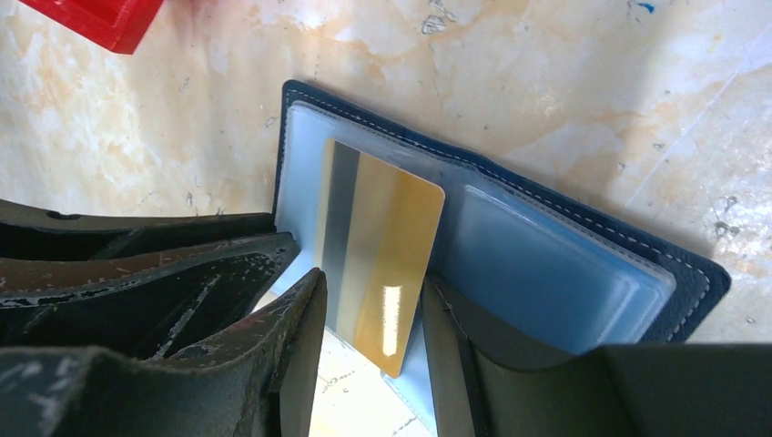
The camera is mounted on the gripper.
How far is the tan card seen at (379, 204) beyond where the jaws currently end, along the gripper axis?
1.0 cm
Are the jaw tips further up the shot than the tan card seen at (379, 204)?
no
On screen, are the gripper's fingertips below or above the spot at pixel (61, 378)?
above
